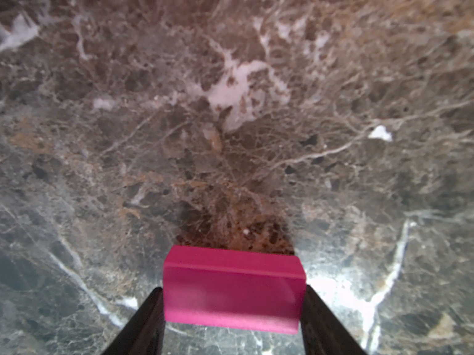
Q: What's the camera depth reading for the pink block?
A: The depth is 0.087 metres.
Q: Could you tell me how long the pink block is in the real world?
A: I'd say 0.059 metres.
